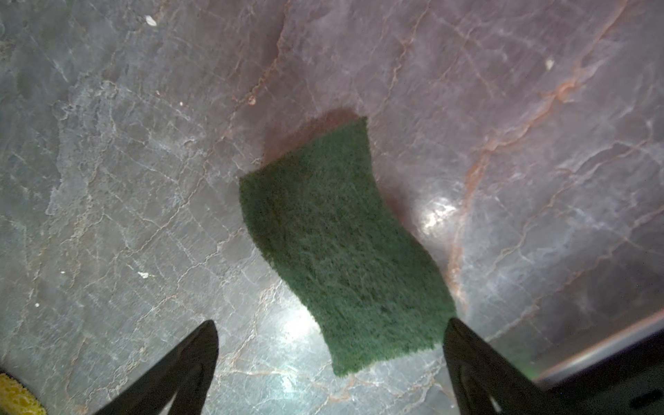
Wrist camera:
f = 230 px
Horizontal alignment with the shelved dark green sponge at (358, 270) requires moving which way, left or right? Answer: Right.
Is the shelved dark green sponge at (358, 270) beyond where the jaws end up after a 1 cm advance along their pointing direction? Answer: Yes
